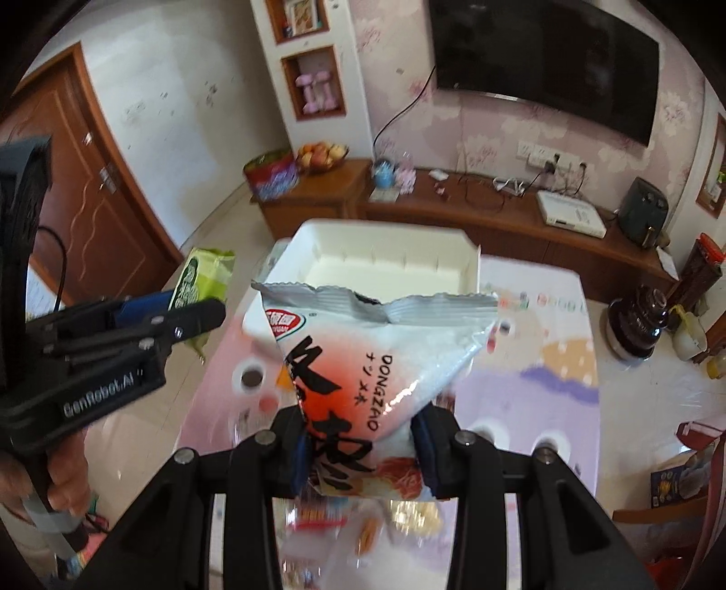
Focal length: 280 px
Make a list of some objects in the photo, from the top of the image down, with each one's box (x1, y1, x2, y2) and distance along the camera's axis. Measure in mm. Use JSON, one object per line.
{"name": "pink dumbbell", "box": [315, 70, 338, 111], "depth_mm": 957}
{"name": "pink dumbbell", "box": [295, 74, 319, 114], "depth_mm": 979}
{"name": "fruit bowl", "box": [297, 142, 349, 174], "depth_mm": 1102}
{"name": "white plastic bin", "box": [243, 220, 480, 341], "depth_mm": 508}

